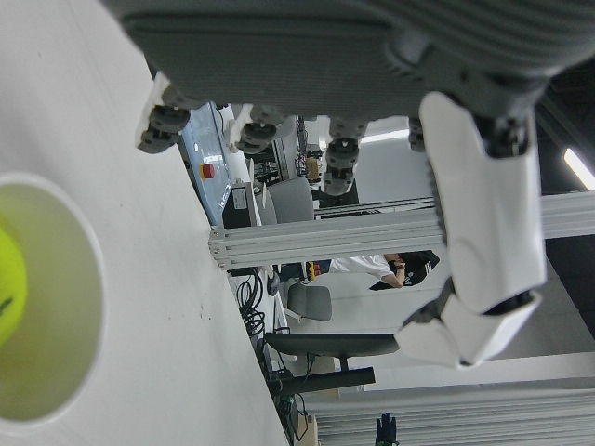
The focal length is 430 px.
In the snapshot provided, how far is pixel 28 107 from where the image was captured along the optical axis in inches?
11.75

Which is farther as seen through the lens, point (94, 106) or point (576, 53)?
point (94, 106)

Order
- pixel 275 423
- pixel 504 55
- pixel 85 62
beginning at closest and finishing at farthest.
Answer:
1. pixel 504 55
2. pixel 85 62
3. pixel 275 423

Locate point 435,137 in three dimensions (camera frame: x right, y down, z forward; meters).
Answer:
(0.027, -0.016, 0.085)

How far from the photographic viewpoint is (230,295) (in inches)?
30.32

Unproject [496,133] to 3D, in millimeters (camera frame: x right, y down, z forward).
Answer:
(35, -16, 76)

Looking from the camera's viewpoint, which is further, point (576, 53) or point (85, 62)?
point (85, 62)

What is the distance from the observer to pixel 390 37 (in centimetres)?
7.8

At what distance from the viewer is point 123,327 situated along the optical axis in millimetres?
390

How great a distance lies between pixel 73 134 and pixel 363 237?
43.6cm

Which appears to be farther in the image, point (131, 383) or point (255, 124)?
point (131, 383)

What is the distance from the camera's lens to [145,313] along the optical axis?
1.433 ft

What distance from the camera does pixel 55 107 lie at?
12.91 inches

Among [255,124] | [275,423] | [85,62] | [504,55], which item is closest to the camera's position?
[504,55]

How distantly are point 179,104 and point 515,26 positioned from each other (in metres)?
0.132

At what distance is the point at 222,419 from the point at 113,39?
0.536 m

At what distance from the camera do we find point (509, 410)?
170.0cm

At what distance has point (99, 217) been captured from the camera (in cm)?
37.1

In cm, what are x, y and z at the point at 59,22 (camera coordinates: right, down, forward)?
(-19.2, -15.9, 34.3)

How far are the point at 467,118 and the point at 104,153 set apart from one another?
0.380 meters

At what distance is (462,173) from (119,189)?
387 mm

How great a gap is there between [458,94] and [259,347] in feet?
3.325

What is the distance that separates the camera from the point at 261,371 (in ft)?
3.449
